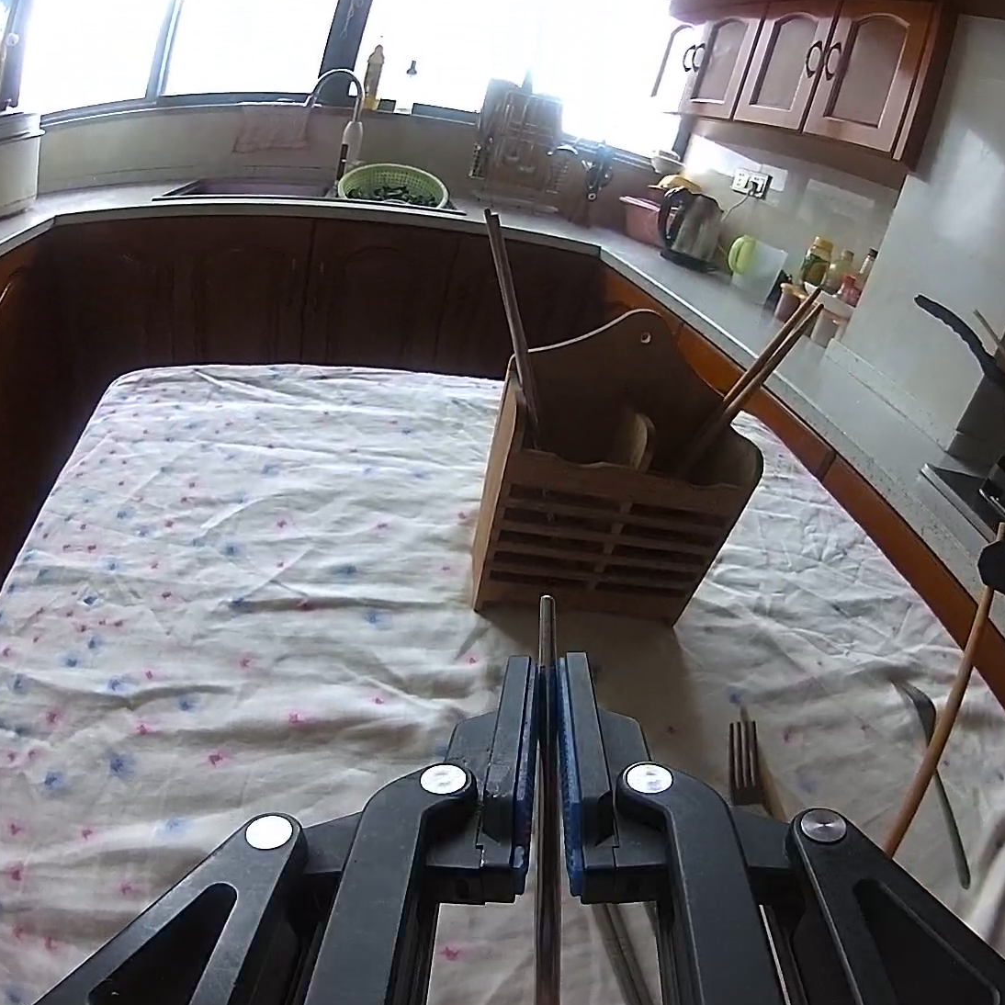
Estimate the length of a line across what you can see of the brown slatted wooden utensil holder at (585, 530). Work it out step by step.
Actual span ≈ 18.7 cm
Edges: (610, 611), (630, 313)
Apparent span = √((630 − 610)² + (611 − 313)²) = 299 px
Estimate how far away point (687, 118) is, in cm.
174.6
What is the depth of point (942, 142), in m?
0.686
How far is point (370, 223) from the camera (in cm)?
114.5
